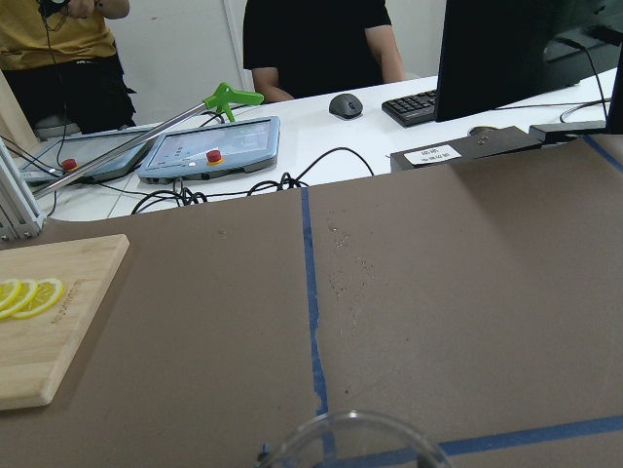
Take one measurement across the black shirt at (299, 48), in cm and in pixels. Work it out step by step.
Real size ≈ 42.2 cm
Opposite edges: (243, 48), (369, 48)
Size in the image = 369 - 243 = 126 px
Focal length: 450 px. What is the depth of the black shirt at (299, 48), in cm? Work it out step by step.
Depth = focal length × real size / size in the image = 450 × 42.2 / 126 = 150.7 cm
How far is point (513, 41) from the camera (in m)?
0.633
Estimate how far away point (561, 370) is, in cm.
35.0
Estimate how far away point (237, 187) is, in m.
0.886
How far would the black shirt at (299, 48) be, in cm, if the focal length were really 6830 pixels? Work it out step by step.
Depth = focal length × real size / size in the image = 6830 × 42.2 / 126 = 2287.5 cm
